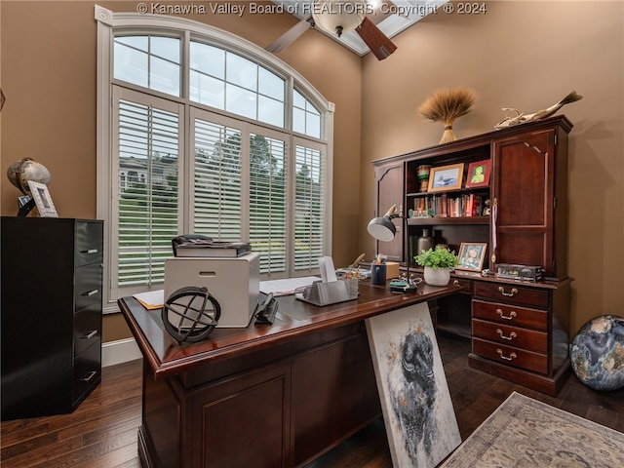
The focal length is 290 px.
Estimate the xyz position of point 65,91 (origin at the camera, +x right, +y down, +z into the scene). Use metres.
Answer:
(-2.04, -1.18, 2.36)

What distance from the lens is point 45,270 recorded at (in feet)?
6.10

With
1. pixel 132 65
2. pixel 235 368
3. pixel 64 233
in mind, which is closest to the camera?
pixel 235 368

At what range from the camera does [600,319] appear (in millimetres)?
2352

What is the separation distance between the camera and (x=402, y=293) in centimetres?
165

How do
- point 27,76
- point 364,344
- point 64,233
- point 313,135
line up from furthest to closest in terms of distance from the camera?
point 313,135
point 27,76
point 64,233
point 364,344

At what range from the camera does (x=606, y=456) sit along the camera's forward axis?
5.10 feet

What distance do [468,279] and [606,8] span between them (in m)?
2.61

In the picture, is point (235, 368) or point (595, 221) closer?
point (235, 368)

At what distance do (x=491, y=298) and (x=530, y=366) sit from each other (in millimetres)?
564

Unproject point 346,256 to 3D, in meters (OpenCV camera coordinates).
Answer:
(0.55, 0.36, 4.50)

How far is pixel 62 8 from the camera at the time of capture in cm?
235

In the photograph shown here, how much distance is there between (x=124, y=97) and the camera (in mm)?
2586

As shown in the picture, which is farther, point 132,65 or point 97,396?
point 132,65

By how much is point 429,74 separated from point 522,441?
3.86 meters

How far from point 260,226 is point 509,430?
2840mm

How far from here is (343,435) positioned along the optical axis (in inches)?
58.4

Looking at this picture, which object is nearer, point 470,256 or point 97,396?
point 97,396

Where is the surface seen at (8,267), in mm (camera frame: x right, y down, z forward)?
(-1923, 213, 1805)

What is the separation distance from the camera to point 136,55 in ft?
8.94

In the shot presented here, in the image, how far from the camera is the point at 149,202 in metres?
2.71

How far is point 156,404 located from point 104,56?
2.84m

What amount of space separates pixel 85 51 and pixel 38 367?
250 cm
